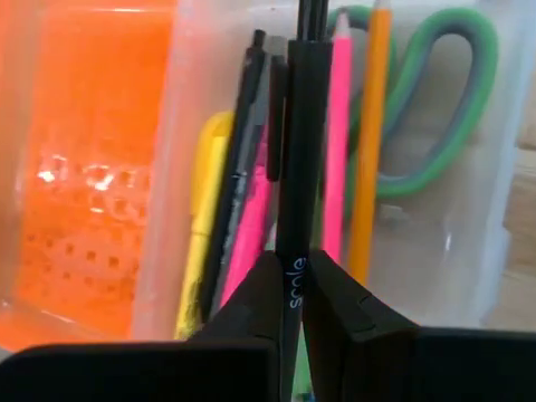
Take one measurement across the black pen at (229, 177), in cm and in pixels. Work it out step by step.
Actual span ≈ 14.2 cm
Opposite edges: (200, 314), (261, 30)
Apparent span = √((261 − 200)² + (314 − 30)²) = 290 px
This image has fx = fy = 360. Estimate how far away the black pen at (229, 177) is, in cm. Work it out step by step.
Distance = focal length × actual span / apparent span = 360 × 14.2 / 290 = 17.6 cm
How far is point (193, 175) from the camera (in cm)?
17.9
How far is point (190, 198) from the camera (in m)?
0.179
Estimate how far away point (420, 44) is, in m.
0.135
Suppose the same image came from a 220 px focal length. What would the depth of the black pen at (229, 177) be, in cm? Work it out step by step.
Distance = focal length × actual span / apparent span = 220 × 14.2 / 290 = 10.8 cm
